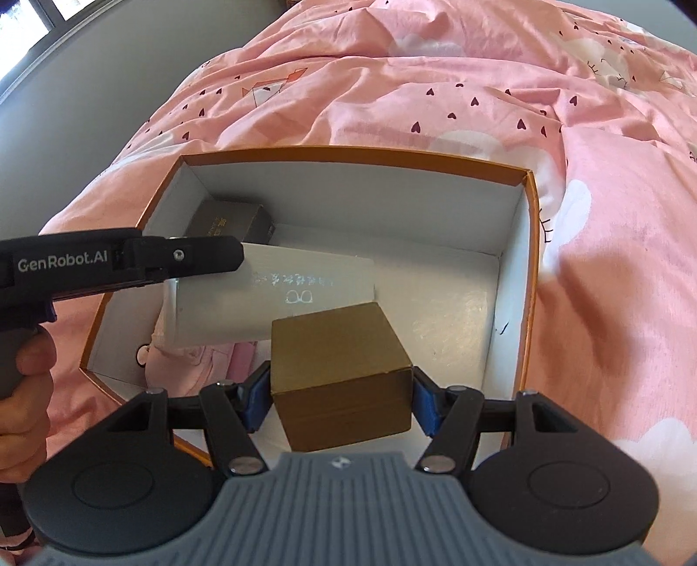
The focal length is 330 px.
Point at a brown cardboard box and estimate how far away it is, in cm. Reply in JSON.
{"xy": [340, 370], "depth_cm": 11.9}
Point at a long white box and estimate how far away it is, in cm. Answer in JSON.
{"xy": [279, 305], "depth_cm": 16.8}
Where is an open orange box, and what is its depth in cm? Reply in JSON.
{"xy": [529, 244], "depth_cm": 17.0}
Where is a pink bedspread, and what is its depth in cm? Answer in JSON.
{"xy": [479, 87], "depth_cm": 31.3}
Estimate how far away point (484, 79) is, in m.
0.36
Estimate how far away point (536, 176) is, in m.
0.28
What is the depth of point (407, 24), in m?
0.40
